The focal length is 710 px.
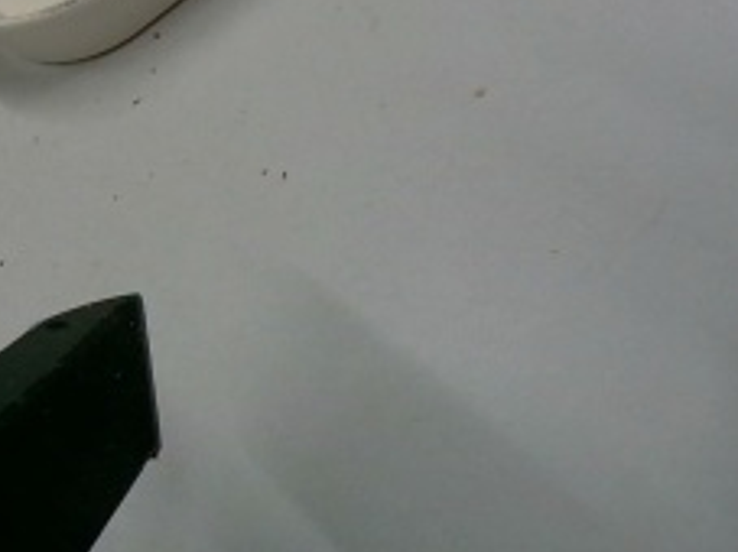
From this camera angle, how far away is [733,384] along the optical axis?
0.334 feet

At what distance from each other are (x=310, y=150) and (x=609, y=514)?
88 millimetres

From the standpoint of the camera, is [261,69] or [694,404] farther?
[261,69]

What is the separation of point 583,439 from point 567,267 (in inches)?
1.17

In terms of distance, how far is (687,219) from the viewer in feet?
0.383

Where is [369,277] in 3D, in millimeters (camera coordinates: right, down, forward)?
(0, 0, 126)

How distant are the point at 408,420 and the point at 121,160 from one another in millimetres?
87

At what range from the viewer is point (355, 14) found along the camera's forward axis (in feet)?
0.529

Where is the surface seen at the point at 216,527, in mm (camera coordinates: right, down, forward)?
(-23, 38, 111)

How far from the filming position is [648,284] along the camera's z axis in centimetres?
11.3

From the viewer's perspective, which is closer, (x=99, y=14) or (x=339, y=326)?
(x=339, y=326)

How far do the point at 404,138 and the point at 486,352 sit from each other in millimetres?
49

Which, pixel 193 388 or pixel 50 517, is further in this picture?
pixel 193 388

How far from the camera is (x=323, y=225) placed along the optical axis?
13.4cm

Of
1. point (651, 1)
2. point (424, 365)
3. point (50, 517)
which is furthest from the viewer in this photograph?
point (651, 1)

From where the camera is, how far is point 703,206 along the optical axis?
0.117m

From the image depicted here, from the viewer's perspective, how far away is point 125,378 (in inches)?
3.33

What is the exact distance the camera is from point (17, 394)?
0.067m

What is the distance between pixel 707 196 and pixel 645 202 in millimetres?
10

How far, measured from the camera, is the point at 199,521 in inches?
4.40

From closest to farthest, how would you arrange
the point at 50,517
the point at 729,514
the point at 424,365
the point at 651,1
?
the point at 50,517 → the point at 729,514 → the point at 424,365 → the point at 651,1

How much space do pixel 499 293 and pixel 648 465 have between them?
0.118ft

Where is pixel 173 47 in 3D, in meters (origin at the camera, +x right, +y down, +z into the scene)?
(-0.046, -0.054, 0.170)
